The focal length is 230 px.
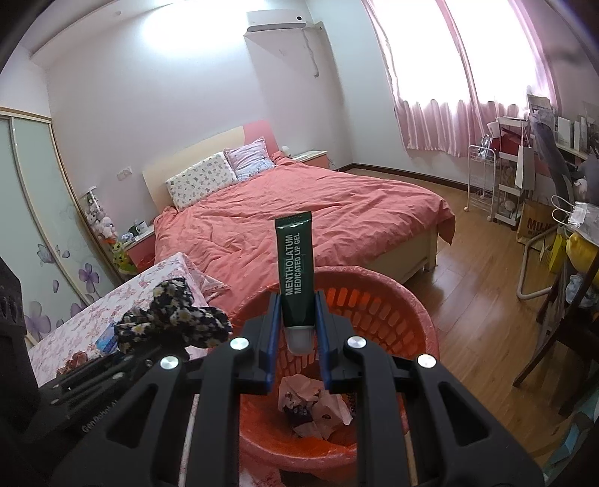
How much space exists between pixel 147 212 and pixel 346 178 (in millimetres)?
2074

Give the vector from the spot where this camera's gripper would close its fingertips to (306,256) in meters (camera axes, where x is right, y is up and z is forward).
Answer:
(0.004, 0.030, 0.003)

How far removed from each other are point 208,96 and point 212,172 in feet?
3.000

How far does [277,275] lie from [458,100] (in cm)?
210.7

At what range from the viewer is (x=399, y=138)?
225.2cm

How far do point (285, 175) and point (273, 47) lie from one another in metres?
1.846

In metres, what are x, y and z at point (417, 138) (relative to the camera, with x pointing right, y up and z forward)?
(1.244, 1.105, 1.974)

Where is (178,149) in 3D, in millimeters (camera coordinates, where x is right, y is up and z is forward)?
(-1270, 1010, 2057)

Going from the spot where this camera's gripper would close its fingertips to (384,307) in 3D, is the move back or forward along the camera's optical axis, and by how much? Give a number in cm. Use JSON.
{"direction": "forward", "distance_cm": 17.1}

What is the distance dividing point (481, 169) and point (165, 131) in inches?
122.91

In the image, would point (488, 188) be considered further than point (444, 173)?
No

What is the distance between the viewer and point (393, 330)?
0.971ft

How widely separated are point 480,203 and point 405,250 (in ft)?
4.168

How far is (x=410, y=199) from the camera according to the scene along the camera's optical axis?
0.975 meters

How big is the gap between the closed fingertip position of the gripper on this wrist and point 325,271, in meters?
0.212

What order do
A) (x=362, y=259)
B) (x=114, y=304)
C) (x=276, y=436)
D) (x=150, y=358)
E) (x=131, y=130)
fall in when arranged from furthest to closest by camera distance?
1. (x=131, y=130)
2. (x=362, y=259)
3. (x=114, y=304)
4. (x=276, y=436)
5. (x=150, y=358)

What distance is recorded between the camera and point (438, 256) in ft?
4.125

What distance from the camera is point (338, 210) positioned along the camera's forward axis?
1.029 meters

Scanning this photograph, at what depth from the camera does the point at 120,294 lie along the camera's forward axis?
44.8 cm

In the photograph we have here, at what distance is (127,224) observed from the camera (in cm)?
202.7

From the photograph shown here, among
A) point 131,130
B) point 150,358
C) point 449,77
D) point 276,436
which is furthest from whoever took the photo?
point 131,130

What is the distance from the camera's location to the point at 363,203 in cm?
102.3

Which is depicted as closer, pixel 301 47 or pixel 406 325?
pixel 406 325

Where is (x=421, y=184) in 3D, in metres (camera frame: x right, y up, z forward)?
(1.334, 0.648, 2.173)

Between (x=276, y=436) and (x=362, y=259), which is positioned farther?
(x=362, y=259)

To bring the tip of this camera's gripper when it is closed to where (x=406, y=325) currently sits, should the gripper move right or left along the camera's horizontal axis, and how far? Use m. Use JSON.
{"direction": "right", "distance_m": 0.136}

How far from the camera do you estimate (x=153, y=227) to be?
6.417ft
